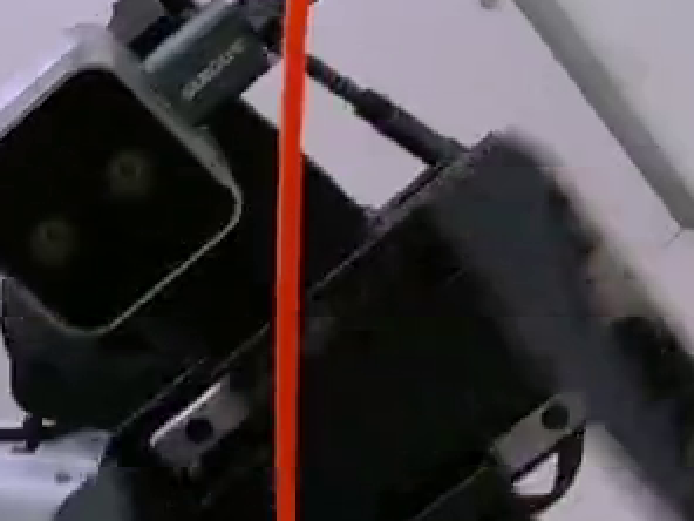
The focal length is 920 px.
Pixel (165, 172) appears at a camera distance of 6.3 inches.
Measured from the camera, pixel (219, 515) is 6.7 inches away.
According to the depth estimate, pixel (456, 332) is 6.8 inches from the camera.
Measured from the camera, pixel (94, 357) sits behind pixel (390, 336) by 2.9 inches.
